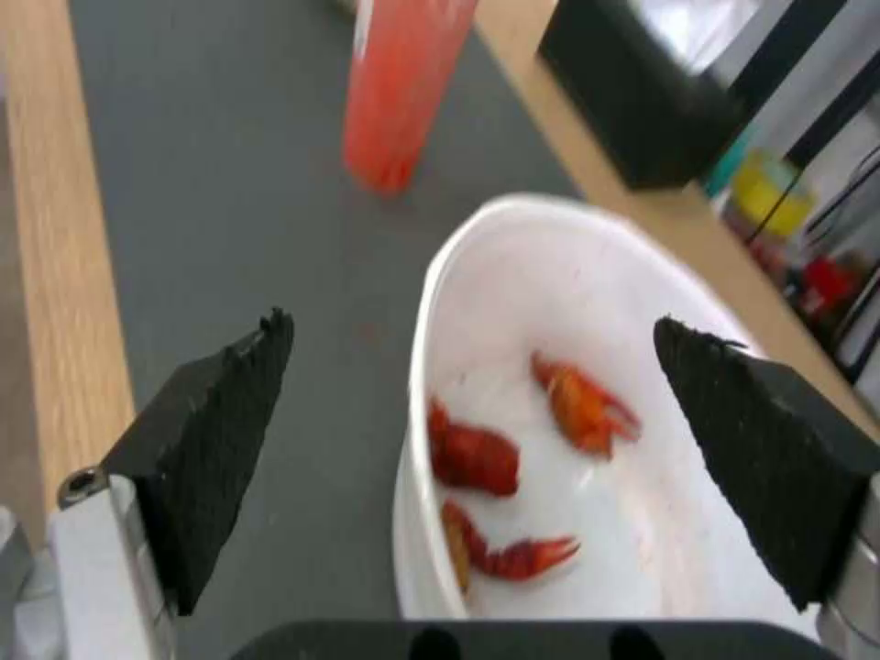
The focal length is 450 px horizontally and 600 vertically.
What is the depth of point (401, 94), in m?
0.283
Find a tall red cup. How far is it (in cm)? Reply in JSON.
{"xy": [408, 39], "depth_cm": 26.0}
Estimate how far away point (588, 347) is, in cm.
29.2
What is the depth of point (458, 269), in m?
0.220
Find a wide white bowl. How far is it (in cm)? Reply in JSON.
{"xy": [555, 276], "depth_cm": 26.8}
